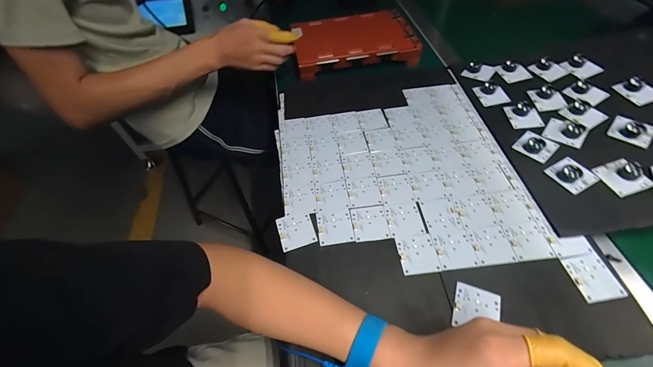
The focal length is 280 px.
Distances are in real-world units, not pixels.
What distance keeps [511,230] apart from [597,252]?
0.09 m

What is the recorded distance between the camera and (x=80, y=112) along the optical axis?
498 mm

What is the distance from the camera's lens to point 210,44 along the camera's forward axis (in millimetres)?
478

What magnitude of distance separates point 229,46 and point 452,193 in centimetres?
41.7

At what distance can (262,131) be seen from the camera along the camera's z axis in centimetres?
64.9

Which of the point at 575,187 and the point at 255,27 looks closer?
the point at 575,187

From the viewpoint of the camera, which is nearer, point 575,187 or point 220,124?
point 575,187

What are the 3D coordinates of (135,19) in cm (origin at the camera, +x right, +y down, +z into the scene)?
(-35.7, -30.7, 53.2)

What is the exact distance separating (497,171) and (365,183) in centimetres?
18.6

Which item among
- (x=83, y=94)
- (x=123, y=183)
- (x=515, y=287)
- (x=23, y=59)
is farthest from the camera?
(x=123, y=183)

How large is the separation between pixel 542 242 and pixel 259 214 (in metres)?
1.06

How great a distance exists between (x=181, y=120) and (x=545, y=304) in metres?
0.67

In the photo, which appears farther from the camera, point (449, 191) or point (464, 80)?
point (464, 80)

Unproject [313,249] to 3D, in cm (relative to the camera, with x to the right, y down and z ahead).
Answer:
(-1.6, 8.1, 34.9)

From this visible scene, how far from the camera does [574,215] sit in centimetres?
34.6

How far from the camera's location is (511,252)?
330 millimetres

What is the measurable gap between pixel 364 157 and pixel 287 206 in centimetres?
13.6

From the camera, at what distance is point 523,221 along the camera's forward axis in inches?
13.81

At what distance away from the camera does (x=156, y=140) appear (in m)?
0.65

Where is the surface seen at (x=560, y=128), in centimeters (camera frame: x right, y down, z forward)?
(34.5, -8.2, 41.8)

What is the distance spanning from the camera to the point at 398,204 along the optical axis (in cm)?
37.5

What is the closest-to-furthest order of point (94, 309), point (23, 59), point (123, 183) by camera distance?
1. point (94, 309)
2. point (23, 59)
3. point (123, 183)

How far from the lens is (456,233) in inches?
13.73
